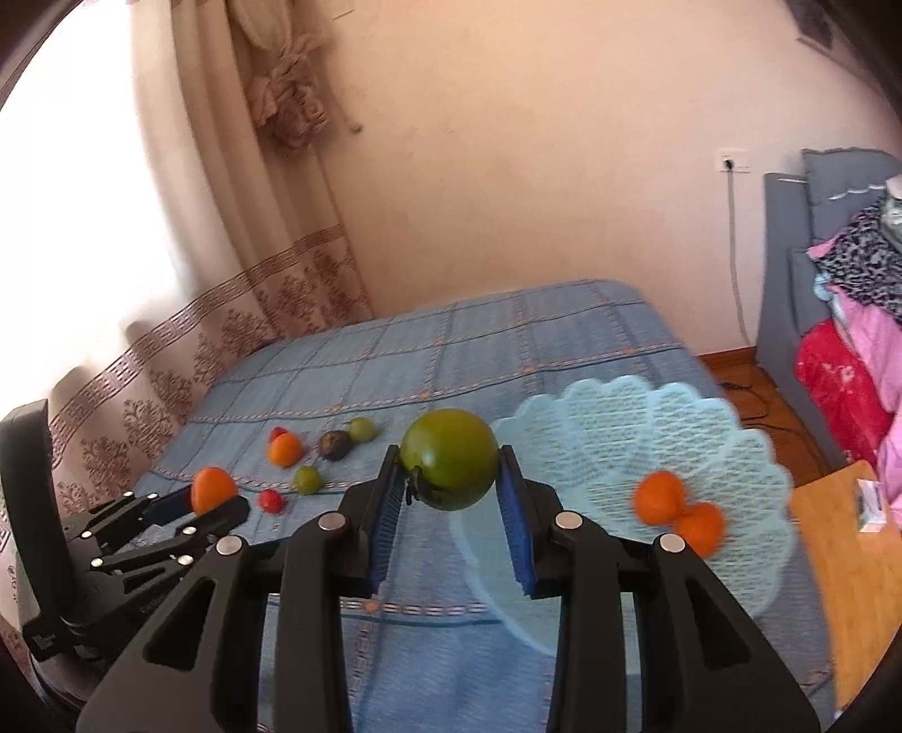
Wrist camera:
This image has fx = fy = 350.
required jaw opening for the round green fruit:
1.2 inches
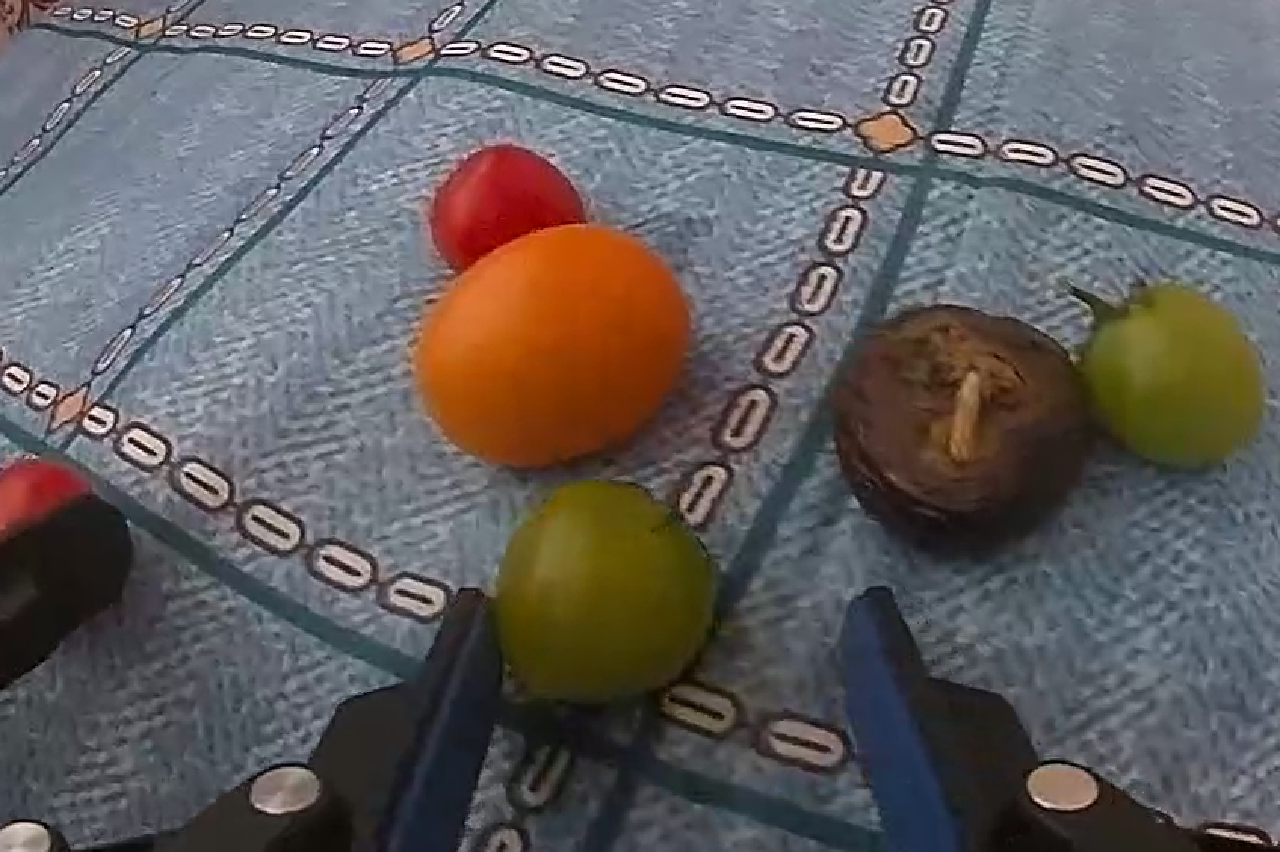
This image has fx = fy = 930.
required jaw opening for the green tomato:
1.1 inches
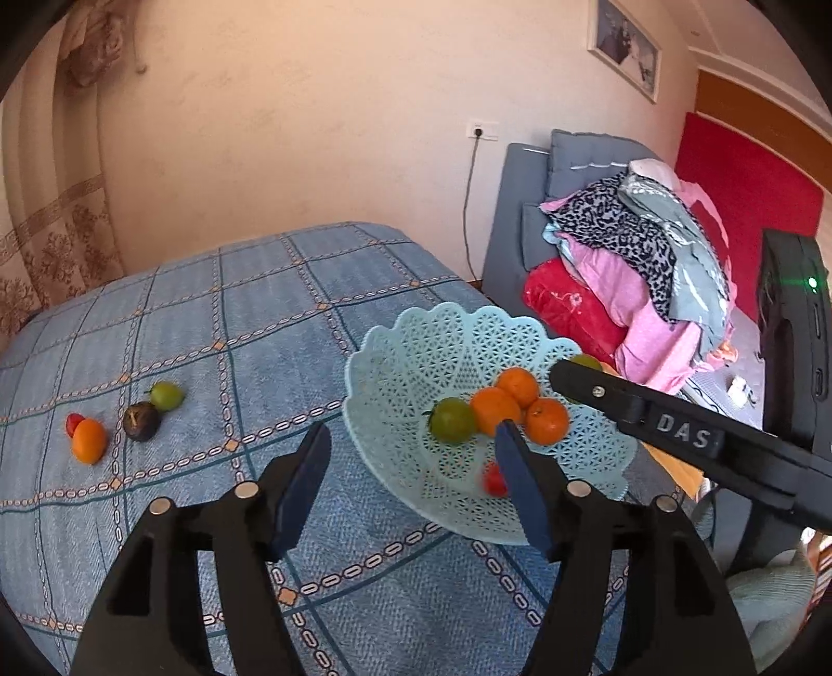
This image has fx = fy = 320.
required jaw opening for the green fruit:
1.3 inches
